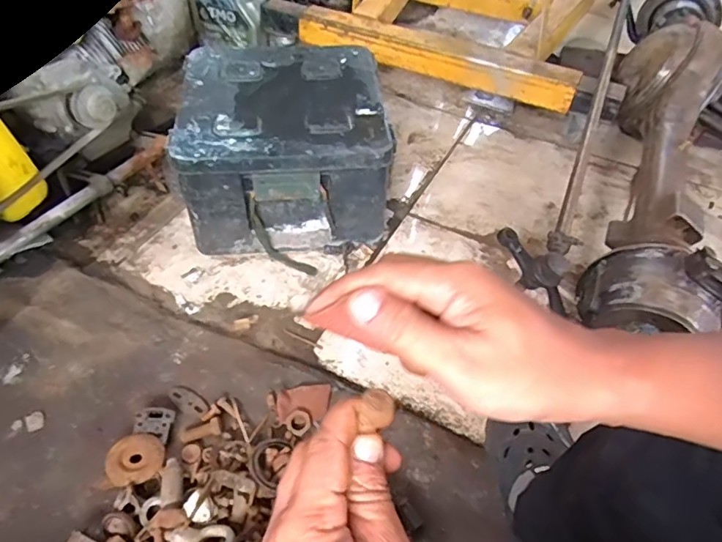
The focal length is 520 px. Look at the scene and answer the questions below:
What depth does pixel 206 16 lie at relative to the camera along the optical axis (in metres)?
1.284

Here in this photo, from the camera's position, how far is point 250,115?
0.872 metres

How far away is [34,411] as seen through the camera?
0.737 m

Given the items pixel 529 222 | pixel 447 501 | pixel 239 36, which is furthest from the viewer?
pixel 239 36

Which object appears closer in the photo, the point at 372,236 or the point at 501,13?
the point at 372,236

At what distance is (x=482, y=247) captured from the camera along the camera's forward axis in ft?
3.297

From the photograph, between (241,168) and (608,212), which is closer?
(241,168)

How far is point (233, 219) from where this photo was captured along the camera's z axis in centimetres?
90.4

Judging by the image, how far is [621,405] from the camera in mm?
237

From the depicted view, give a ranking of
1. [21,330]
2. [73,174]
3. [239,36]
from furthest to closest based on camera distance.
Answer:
[239,36] > [73,174] > [21,330]

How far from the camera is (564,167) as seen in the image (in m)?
1.167

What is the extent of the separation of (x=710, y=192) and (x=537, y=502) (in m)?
0.891

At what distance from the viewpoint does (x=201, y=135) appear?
0.833m

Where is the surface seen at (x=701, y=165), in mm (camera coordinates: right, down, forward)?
(738, -228, 1135)

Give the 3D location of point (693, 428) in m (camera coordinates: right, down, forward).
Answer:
(0.157, 0.074, 0.247)

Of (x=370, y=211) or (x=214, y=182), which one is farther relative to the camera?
(x=370, y=211)

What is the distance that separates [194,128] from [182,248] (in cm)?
23.3

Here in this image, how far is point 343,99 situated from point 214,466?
2.056ft

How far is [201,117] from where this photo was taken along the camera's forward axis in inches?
34.15

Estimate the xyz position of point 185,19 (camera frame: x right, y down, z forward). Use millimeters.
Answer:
(-437, -626, 1302)

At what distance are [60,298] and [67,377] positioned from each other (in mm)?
143

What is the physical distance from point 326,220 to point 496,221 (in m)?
0.337

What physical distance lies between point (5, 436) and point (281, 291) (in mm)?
446
